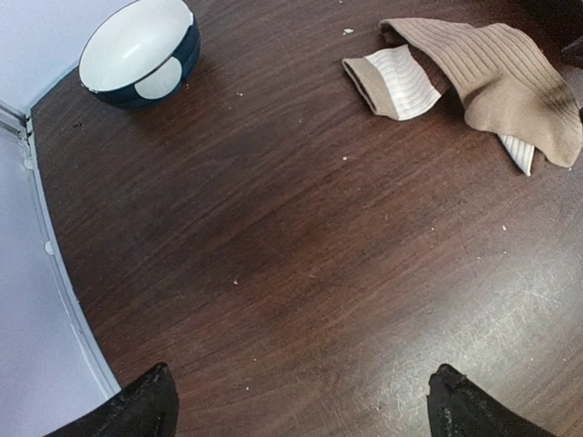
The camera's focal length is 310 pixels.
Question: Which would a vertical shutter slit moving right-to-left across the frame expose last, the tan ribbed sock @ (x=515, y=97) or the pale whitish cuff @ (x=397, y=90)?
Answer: the pale whitish cuff

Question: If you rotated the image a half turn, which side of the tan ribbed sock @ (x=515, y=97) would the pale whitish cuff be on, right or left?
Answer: right

